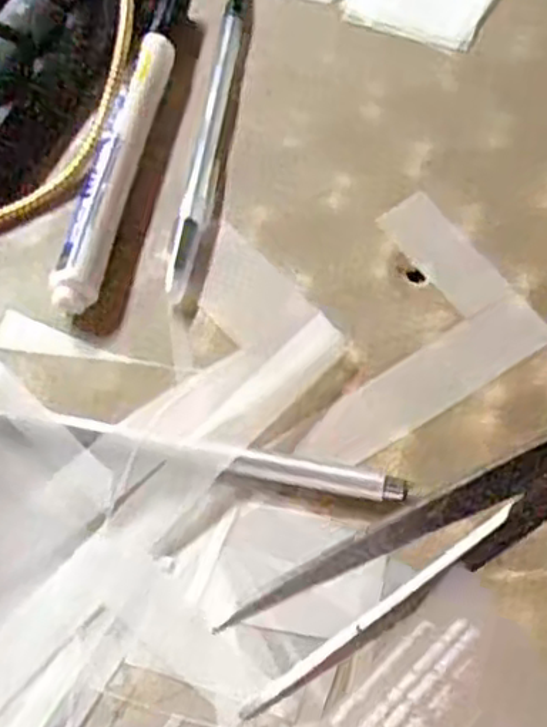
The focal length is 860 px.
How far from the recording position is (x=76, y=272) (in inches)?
10.79

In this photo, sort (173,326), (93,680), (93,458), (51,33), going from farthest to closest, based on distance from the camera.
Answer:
(51,33) > (173,326) > (93,458) > (93,680)

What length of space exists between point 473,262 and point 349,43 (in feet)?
0.35

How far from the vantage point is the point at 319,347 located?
0.890ft

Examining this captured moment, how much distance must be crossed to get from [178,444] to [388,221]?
10.9 cm

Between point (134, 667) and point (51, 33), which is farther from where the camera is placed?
point (51, 33)

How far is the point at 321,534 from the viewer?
0.24 m

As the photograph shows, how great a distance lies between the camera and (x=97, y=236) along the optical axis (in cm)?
28.2

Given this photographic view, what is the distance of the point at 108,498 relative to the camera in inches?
9.69

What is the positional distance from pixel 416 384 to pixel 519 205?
8.1 centimetres

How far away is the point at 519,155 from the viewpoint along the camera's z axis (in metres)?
0.32

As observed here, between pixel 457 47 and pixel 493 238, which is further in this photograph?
pixel 457 47

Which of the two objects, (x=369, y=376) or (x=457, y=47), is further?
(x=457, y=47)

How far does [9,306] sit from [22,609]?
0.10 metres

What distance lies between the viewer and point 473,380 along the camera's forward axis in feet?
0.88

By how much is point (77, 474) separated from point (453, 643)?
137 millimetres

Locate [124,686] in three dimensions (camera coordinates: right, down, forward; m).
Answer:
(-0.040, 0.086, 0.222)

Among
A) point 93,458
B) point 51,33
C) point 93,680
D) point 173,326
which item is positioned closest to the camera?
point 93,680

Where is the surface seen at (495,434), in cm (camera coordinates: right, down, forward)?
(6.6, 2.1, 25.6)

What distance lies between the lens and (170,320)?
281 millimetres

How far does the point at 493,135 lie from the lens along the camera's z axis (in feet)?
1.05

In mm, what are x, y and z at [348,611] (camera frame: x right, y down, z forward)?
(21, 68, 230)

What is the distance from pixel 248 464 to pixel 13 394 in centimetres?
7.3
